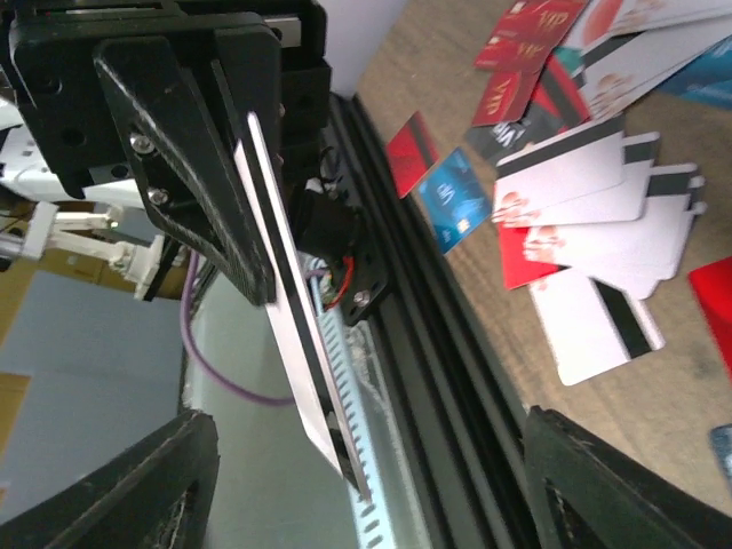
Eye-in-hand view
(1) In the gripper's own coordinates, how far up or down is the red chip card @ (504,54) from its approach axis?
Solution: up by 8.1 cm
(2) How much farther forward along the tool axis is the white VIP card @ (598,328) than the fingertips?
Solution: roughly 13.3 cm
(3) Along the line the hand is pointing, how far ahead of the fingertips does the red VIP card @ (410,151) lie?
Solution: roughly 38.1 cm
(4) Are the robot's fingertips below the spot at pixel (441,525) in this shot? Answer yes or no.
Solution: no
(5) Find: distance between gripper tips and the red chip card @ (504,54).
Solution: roughly 36.3 cm
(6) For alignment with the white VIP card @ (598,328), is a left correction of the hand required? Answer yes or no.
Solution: no
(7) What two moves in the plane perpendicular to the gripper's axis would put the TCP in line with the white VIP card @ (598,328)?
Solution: right by 12.3 cm and down by 5.6 cm
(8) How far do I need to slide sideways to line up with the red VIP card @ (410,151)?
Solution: right by 3.9 cm
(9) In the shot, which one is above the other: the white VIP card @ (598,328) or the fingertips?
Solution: the white VIP card @ (598,328)
